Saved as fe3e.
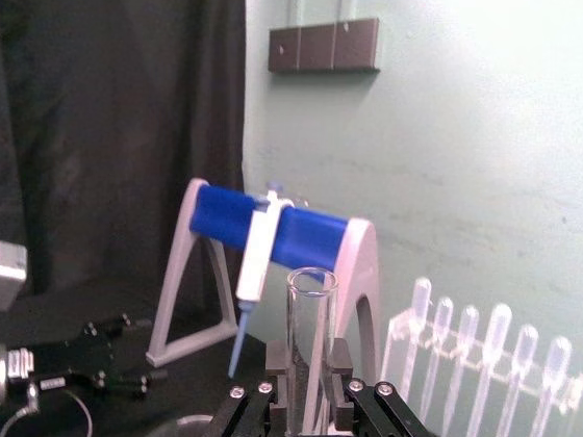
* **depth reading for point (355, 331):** 0.926 m
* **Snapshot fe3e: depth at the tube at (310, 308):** 0.138 m
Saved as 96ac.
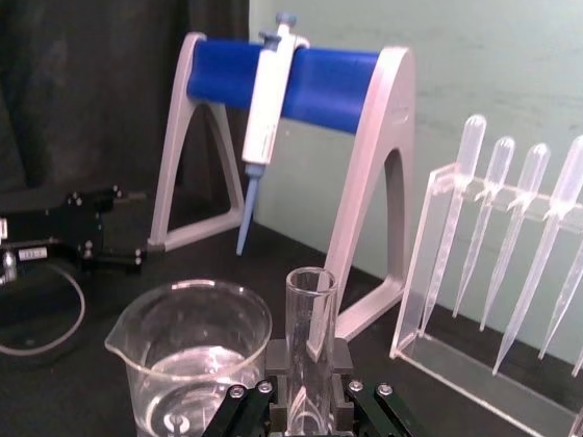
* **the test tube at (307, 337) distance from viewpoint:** 0.141 m
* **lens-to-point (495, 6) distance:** 0.611 m
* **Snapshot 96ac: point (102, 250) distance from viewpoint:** 0.361 m
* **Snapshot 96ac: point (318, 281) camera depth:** 0.144 m
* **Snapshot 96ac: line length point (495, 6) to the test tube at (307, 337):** 0.655 m
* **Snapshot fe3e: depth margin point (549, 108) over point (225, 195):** 0.082 m
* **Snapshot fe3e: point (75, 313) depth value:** 0.715 m
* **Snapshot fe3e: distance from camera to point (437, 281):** 0.782 m
